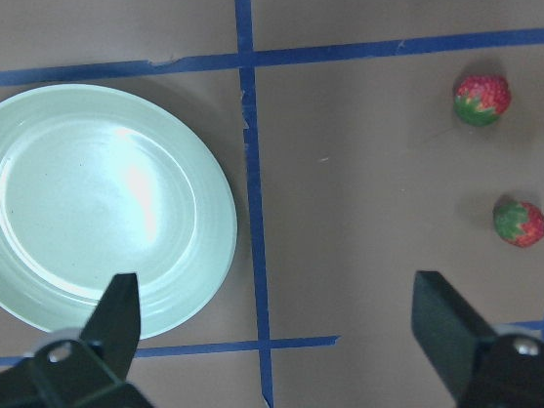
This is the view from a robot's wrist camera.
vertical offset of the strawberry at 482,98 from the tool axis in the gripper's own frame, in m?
up 0.058 metres
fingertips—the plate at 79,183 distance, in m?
0.206 metres
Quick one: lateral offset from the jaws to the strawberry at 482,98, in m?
right 0.132 metres
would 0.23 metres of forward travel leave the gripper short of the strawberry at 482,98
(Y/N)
N
